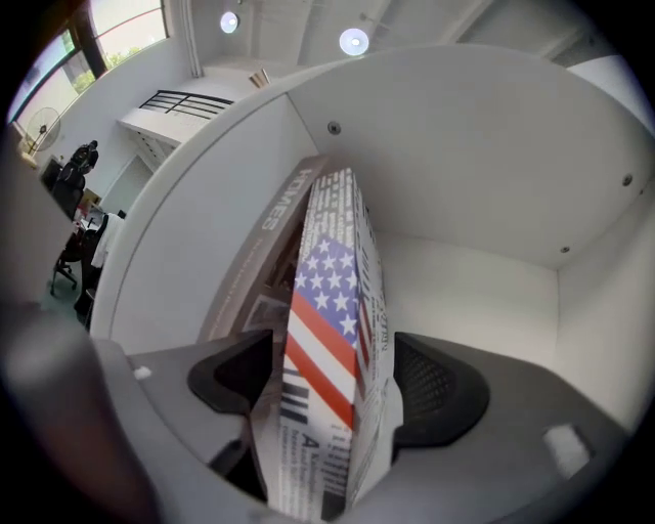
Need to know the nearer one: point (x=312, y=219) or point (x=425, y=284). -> point (x=312, y=219)
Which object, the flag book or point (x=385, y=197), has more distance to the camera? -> point (x=385, y=197)
